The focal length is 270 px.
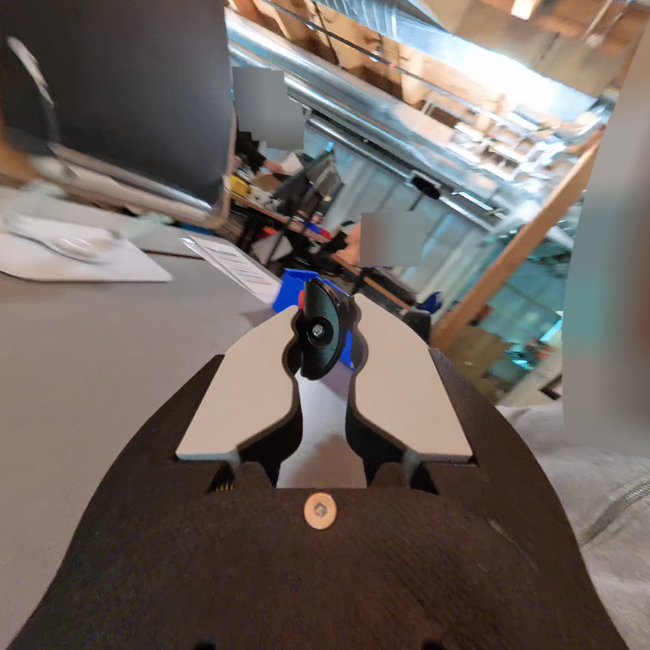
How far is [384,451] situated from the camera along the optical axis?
67 mm

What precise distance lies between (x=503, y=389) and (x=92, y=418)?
499.4 centimetres

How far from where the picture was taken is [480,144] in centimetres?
401.5

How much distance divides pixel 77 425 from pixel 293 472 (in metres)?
0.199

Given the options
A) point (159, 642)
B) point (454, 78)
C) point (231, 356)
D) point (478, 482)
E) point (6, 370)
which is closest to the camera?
point (159, 642)

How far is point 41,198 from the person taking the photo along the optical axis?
19.22 inches

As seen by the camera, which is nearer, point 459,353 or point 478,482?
point 478,482

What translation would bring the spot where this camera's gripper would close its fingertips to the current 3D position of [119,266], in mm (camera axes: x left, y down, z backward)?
(328, -84, -294)

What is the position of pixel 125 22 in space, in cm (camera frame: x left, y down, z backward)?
(22.0, -33.2, -30.0)

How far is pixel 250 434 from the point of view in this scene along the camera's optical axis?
0.221ft

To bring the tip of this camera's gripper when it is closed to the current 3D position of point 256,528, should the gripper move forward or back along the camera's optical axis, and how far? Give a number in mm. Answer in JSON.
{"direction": "back", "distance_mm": 97}

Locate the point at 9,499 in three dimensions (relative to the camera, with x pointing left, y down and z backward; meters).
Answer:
(0.191, 0.105, -0.165)

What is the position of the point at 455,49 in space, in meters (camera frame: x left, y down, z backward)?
(-1.041, -2.193, -2.169)

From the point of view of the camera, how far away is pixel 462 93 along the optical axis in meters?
3.856

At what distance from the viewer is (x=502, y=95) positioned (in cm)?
328.5

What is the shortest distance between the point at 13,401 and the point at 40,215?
39.8 centimetres

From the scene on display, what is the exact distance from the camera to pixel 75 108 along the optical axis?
27.3 cm

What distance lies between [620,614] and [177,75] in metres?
0.688

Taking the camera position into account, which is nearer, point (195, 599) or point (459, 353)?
point (195, 599)

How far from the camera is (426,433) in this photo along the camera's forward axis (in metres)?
0.068

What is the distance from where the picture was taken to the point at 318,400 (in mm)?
447

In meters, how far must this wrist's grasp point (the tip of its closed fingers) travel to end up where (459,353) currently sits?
4.683

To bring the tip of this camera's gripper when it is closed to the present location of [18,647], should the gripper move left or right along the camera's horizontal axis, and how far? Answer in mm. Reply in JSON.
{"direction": "left", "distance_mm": 43}

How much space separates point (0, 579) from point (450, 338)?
3.117 m

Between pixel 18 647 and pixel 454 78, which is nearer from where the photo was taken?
pixel 18 647

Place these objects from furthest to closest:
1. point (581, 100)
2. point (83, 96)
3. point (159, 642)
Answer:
point (581, 100)
point (83, 96)
point (159, 642)

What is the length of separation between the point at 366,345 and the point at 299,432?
0.037m
